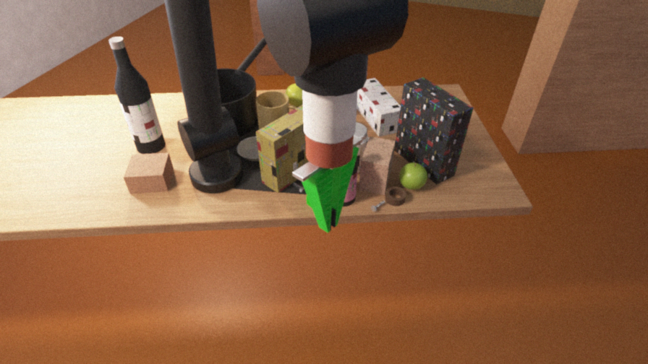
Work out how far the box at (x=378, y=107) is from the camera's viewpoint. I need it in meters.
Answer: 1.183 m
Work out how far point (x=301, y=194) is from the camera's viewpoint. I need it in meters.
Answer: 1.033 m
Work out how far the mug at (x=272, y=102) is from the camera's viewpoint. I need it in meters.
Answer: 1.235 m
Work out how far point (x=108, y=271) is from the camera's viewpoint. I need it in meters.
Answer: 1.769 m
